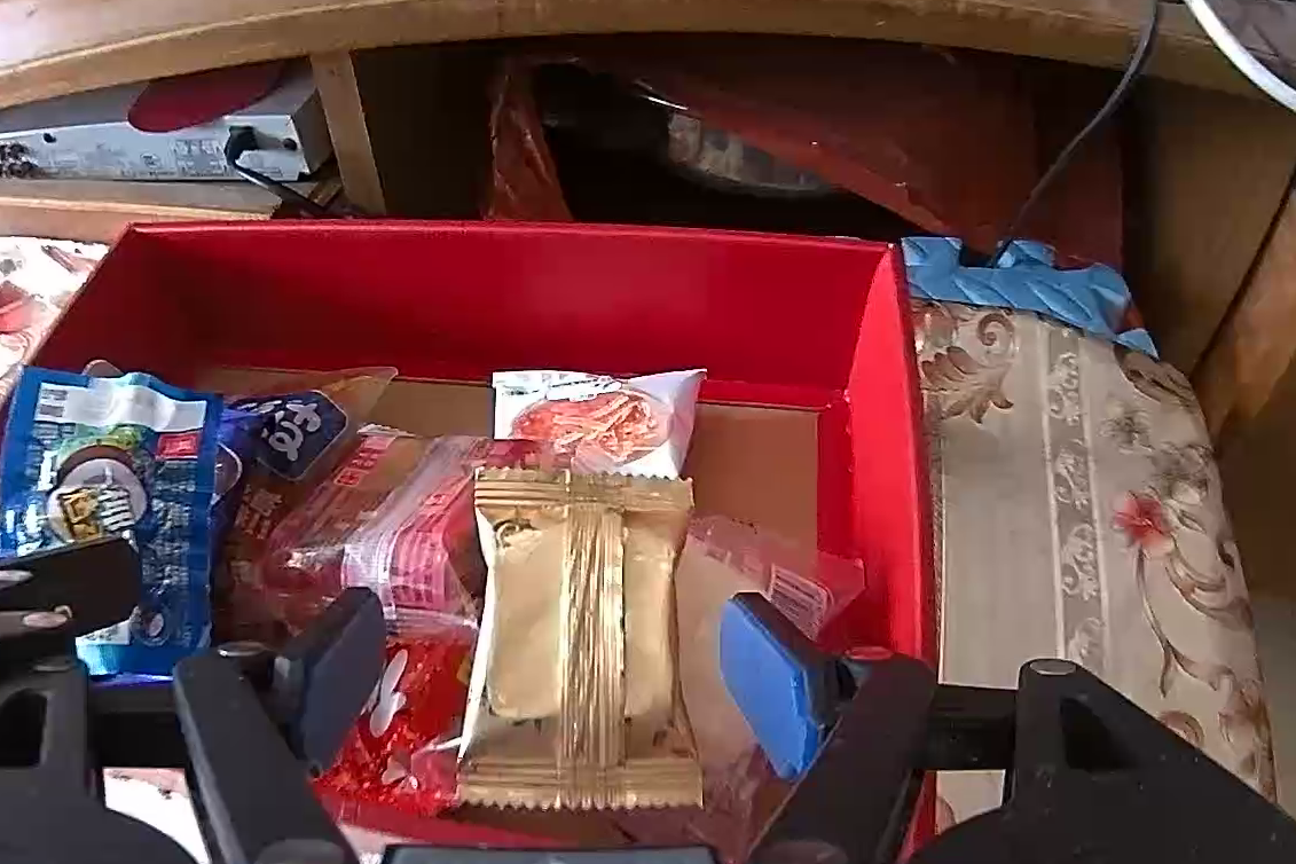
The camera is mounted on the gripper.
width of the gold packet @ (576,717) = 42 mm.
